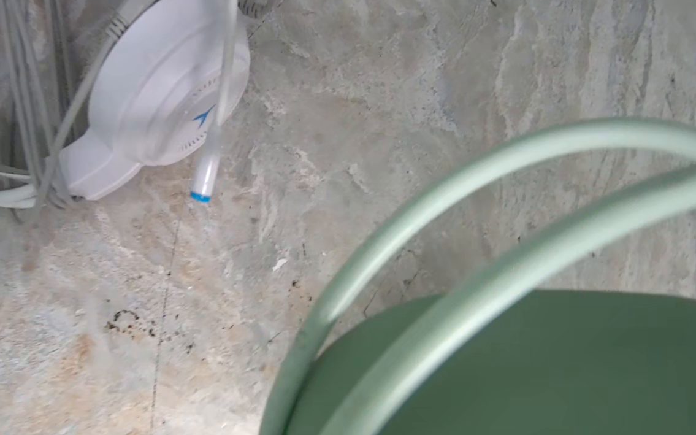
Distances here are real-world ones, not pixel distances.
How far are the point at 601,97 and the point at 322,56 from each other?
0.223 m

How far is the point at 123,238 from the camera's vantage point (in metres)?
0.247

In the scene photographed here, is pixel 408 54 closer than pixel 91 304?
No

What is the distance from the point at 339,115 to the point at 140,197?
148 mm

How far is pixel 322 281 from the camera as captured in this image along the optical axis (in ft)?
0.938

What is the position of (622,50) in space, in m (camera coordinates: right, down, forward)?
(0.207, -0.118, 0.393)

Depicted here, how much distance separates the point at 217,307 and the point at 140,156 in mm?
104

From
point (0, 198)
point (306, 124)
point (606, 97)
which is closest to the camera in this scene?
point (0, 198)

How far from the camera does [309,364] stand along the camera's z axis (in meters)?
0.082

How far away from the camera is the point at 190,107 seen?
0.670 feet

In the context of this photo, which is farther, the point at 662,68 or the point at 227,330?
the point at 662,68

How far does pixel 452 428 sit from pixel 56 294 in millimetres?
260

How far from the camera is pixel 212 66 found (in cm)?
19.8

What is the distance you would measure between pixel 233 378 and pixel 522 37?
0.321m

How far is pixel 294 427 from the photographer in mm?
76

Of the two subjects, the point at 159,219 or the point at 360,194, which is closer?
the point at 159,219

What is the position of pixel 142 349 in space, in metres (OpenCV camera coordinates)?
(-0.133, 0.080, 0.240)

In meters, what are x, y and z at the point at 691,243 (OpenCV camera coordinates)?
(0.265, 0.024, 0.390)

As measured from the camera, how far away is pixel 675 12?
414mm

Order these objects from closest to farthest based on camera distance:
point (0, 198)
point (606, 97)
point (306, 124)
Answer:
point (0, 198)
point (306, 124)
point (606, 97)

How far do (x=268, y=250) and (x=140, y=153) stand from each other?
105 mm

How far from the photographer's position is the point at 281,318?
27.3 cm

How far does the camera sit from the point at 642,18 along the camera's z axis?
40.3cm
